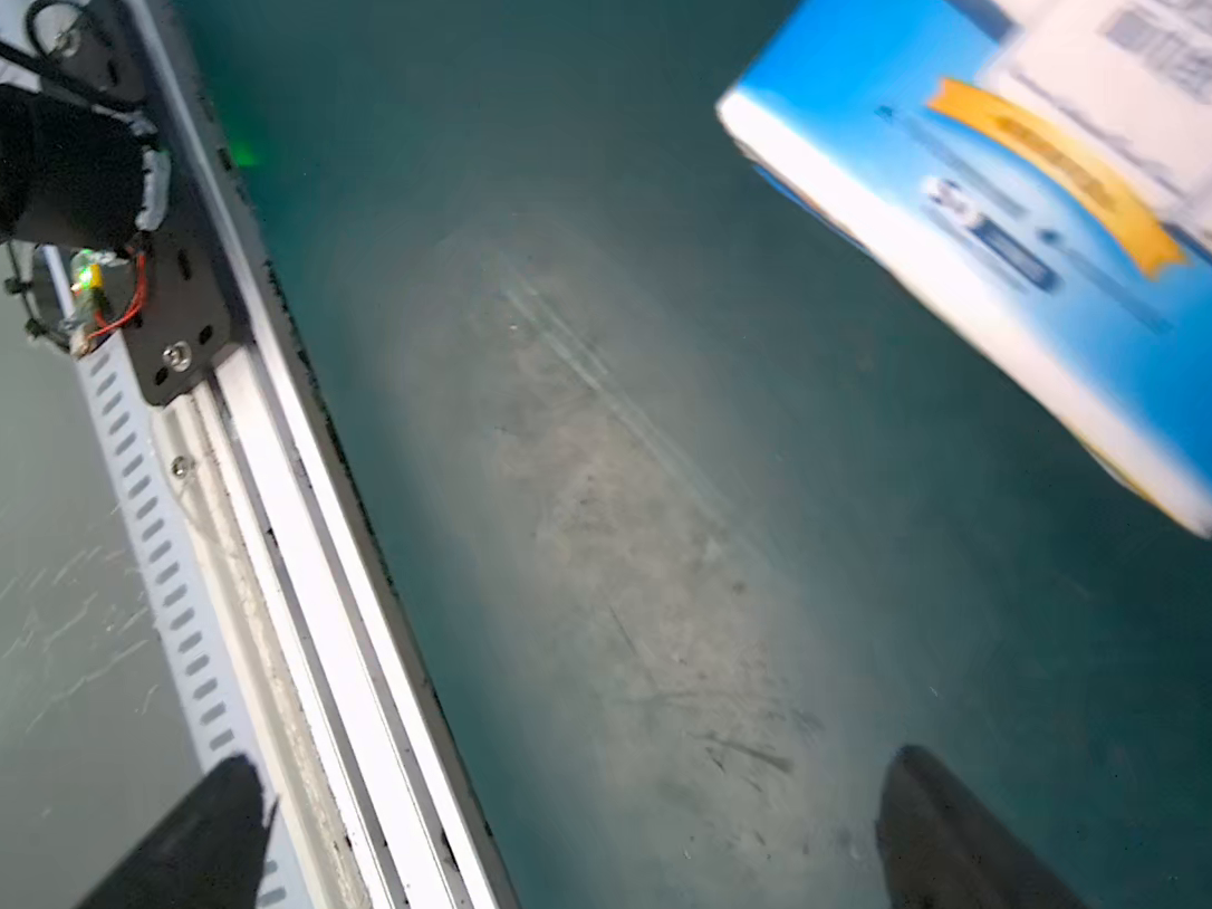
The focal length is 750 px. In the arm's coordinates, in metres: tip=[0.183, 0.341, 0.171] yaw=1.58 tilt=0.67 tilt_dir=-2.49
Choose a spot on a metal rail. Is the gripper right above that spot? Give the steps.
Metal rail: at (315, 560)
Going straight down, the gripper lands at: (768, 597)
Error right in the image: about -0.191 m
Error up in the image: about -0.002 m
Image right, in the arm's axes = (cos(yaw), sin(yaw)) = (cos(1.58), sin(1.58)) = (-0.009, 1.000)
Image up, in the arm's axes = (-sin(yaw), cos(yaw)) = (-1.000, -0.009)
Move = error right * image right + error up * image up = -0.191 * (-0.009, 1.000) + (-0.002) * (-1.000, -0.009) = (0.004, -0.191) m
Target = tip + move = (0.183, 0.341) + (0.004, -0.191) = (0.187, 0.150) m
Length of the move = sqrt(0.004^2 + (-0.191)^2) = 0.191 m
Lined up (within 0.02 m)? 0.191 >= 0.02, so no
